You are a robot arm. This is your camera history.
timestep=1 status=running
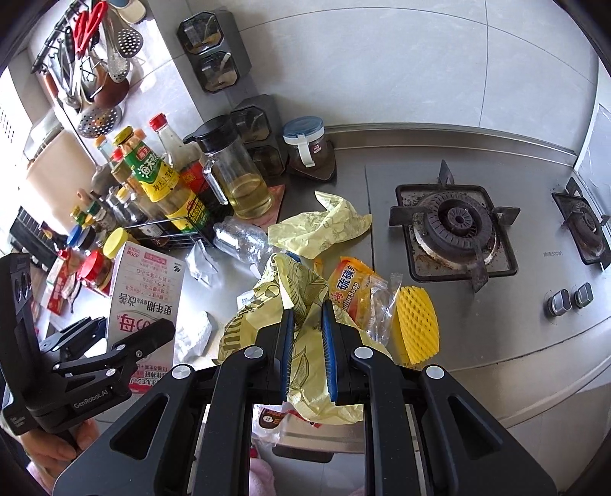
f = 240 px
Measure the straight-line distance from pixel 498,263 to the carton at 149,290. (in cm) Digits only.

43.5

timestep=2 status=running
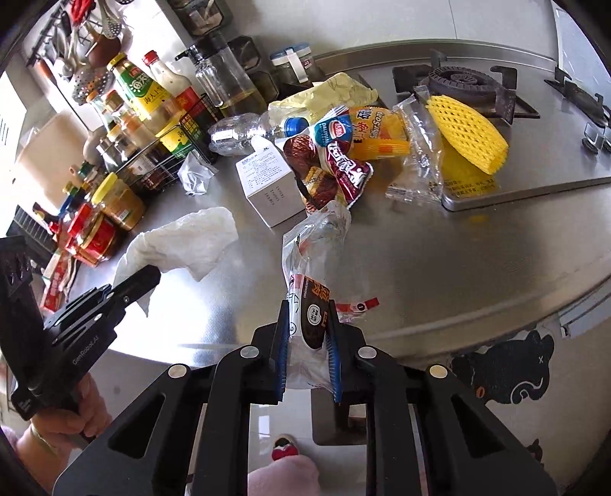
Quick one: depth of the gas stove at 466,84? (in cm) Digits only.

19.7

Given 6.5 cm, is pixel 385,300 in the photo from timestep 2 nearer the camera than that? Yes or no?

No.

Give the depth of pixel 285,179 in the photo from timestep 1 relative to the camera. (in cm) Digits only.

48.6

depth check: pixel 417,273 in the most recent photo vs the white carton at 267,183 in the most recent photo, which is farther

white carton at 267,183 in the most recent photo

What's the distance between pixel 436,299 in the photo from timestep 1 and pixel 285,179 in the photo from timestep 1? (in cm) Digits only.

37.3

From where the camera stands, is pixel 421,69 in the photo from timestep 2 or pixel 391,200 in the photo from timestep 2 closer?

pixel 391,200 in the photo from timestep 2

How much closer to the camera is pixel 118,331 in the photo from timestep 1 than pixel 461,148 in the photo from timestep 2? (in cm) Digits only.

3.6

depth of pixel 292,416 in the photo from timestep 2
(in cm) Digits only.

79.3

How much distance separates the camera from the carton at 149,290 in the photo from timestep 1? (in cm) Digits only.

14.7

